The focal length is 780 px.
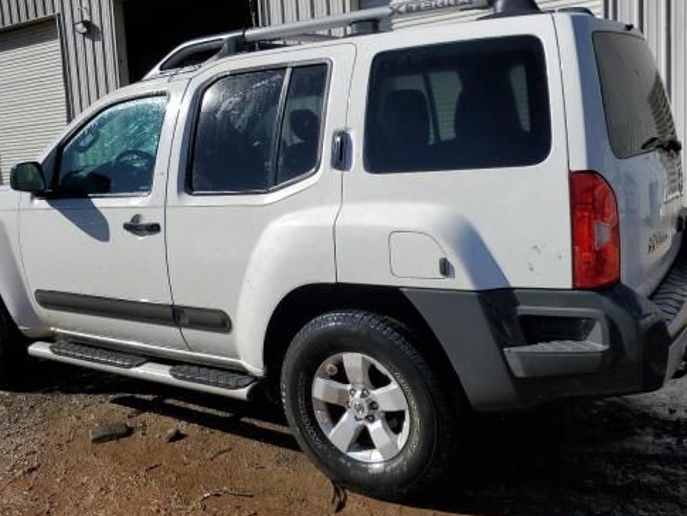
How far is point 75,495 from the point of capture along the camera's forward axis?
11.7ft

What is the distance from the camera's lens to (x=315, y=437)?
345 cm

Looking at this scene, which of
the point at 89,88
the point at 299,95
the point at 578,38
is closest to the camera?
the point at 578,38

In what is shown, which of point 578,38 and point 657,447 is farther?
point 657,447

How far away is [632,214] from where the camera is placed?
3.04 meters

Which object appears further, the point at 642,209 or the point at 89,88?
the point at 89,88

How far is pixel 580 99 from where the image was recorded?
2.84 metres

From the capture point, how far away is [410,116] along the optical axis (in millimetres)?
3218

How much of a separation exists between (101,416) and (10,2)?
13010 mm

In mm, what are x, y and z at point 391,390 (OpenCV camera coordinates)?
(197, 544, 3211)

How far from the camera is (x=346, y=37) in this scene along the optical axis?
11.3 feet

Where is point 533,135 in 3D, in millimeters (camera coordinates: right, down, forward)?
(708, -458, 2906)

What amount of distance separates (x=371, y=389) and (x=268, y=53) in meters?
1.64

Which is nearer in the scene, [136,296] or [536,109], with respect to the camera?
[536,109]

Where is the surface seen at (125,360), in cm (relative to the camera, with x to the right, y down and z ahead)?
(-118, 56, 418)

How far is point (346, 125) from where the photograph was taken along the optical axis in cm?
329

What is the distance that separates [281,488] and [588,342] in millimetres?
1559

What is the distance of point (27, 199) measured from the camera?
14.9 ft

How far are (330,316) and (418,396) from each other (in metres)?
0.51

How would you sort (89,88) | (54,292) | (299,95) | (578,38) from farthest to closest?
(89,88) → (54,292) → (299,95) → (578,38)

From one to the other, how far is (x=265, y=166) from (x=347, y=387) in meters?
1.07

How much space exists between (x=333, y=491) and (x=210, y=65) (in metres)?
2.14

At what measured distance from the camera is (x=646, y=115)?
3501 mm
